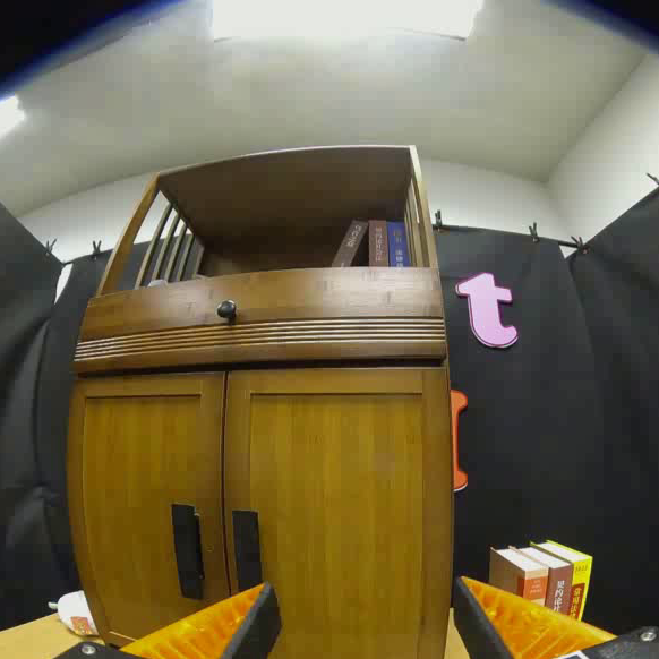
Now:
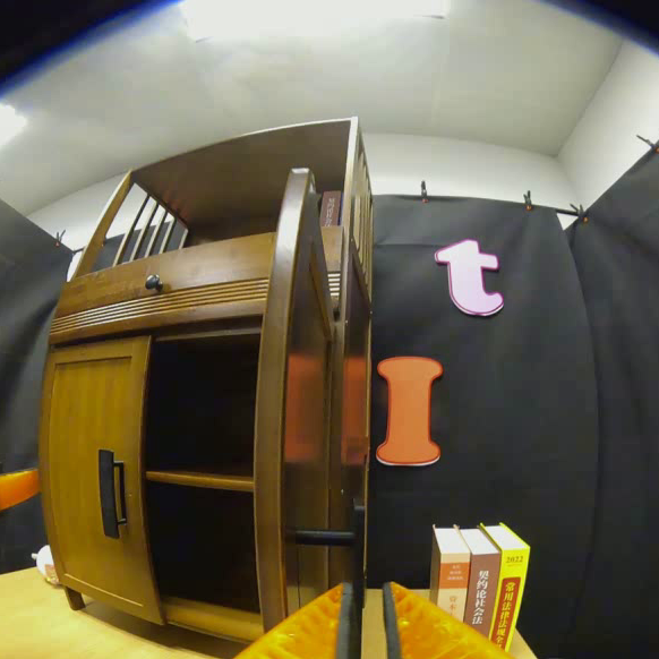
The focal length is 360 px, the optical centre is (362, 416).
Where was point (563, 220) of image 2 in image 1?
[564, 252]
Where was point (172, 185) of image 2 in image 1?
[204, 199]
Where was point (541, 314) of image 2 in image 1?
[551, 345]
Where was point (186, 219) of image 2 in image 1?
[204, 234]
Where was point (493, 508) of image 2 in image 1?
[519, 528]
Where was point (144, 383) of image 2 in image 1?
[219, 425]
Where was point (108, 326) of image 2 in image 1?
[163, 357]
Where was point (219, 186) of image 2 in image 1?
[249, 204]
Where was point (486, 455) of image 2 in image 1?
[509, 479]
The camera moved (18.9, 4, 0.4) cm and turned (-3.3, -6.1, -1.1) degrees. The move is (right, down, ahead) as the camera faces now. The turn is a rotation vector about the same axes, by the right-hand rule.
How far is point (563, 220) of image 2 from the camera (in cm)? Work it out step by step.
In image 1: (564, 252)
Lens distortion: too large to triangulate
Estimated depth ≈ 102.1 cm
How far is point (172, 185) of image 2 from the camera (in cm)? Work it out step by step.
In image 1: (204, 199)
Lens distortion: too large to triangulate
Estimated depth ≈ 69.3 cm
